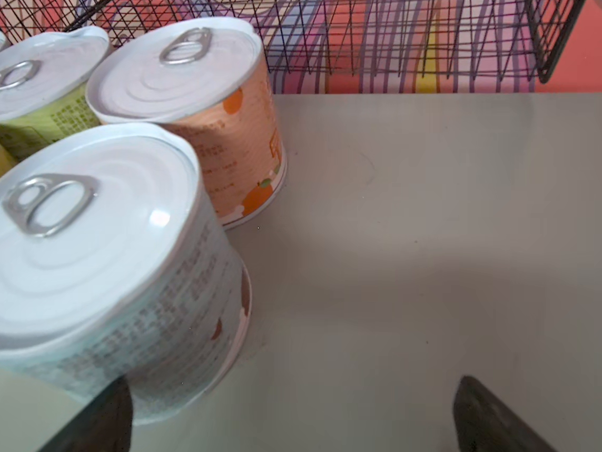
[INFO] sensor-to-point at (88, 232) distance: 10 centimetres.
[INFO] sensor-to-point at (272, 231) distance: 16 centimetres.
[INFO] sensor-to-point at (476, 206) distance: 15 centimetres.
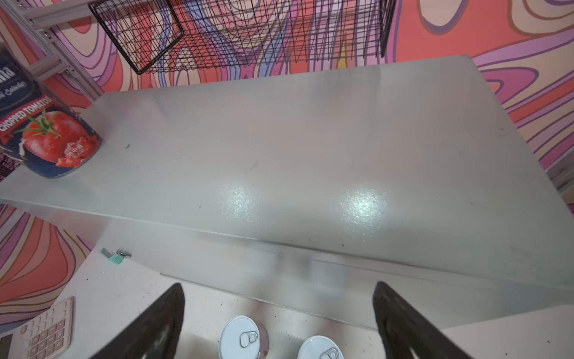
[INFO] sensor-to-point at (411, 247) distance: 11 centimetres.
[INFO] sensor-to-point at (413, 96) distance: 19 centimetres.
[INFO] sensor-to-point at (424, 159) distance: 14 centimetres.
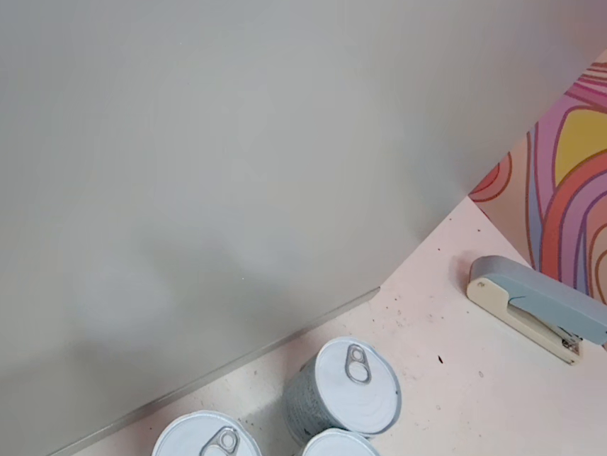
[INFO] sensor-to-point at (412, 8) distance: 16 centimetres.
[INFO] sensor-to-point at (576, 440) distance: 53 centimetres.
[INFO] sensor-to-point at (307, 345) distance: 45 centimetres.
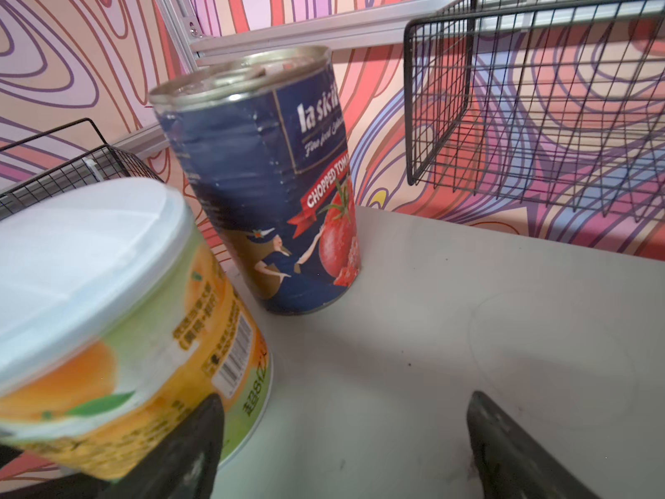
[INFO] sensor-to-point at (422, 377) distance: 12 centimetres.
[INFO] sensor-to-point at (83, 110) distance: 39 centimetres.
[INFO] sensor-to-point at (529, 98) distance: 28 centimetres.
